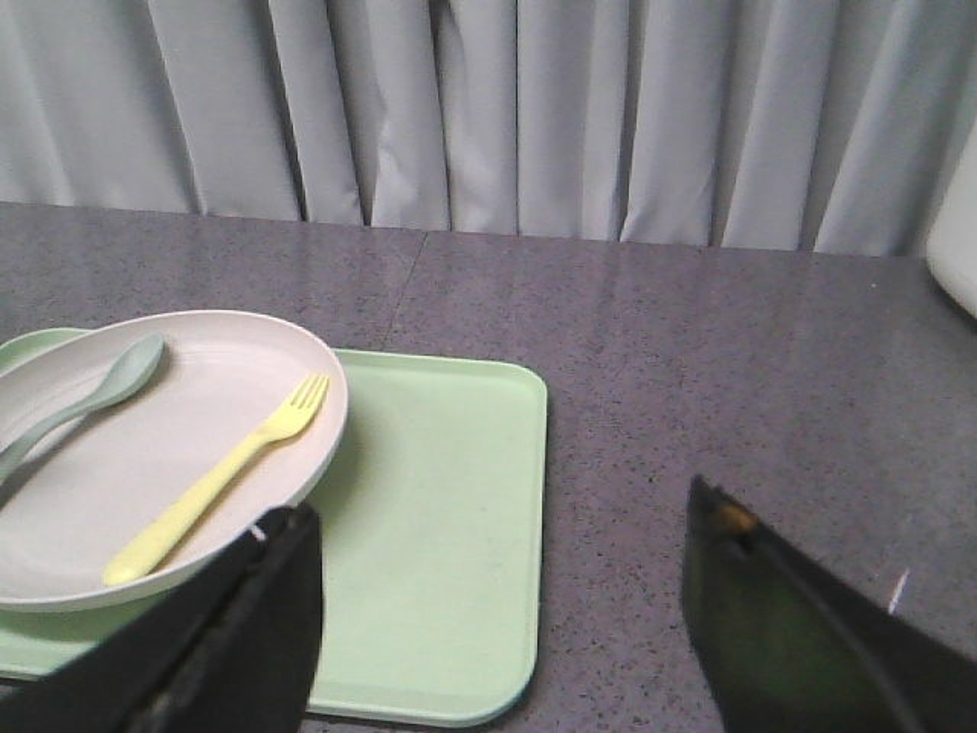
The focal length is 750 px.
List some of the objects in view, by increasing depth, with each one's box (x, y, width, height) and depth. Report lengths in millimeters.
1. yellow fork: [102, 374, 226, 212], 380 mm
2. green tray: [0, 350, 547, 377], 420 mm
3. grey-green spoon: [0, 334, 165, 150], 512 mm
4. grey curtain: [0, 0, 977, 253], 675 mm

